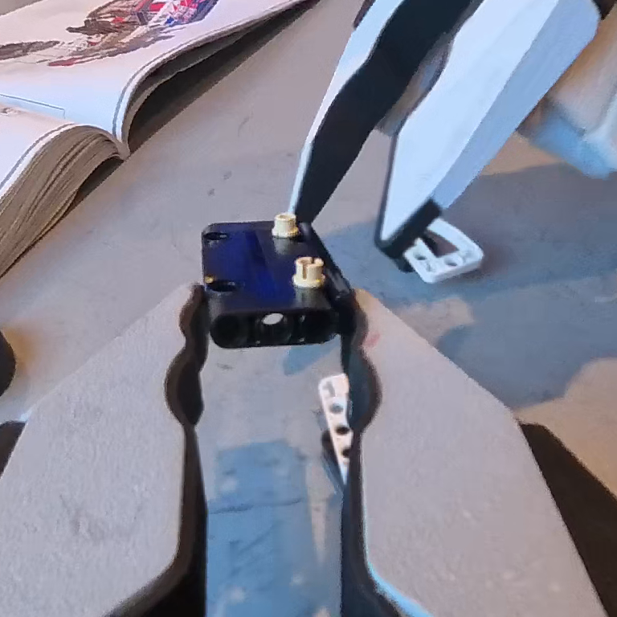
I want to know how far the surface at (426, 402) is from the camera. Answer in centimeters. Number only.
10
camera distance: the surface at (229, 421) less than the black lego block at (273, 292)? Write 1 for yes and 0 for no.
0
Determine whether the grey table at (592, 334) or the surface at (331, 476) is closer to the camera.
surface at (331, 476)
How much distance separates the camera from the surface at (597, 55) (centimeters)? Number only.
16
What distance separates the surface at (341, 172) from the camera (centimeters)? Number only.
20
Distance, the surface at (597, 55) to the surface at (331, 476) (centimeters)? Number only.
13
